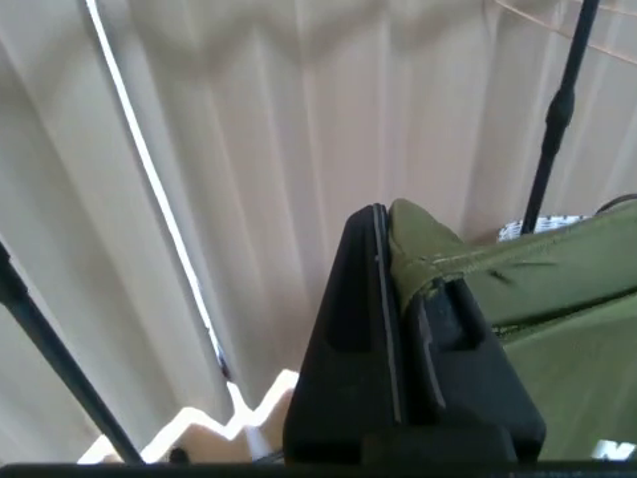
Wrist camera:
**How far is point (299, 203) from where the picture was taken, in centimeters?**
It's about 80.3 centimeters away.

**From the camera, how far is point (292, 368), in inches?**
Depth: 43.0 inches.

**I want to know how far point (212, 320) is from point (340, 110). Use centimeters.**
That's roughly 49.2 centimeters.

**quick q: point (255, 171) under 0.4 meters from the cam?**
No.

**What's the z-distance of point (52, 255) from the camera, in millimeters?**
Depth: 699 millimeters.

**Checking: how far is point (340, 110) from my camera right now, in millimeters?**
About 711 millimeters.

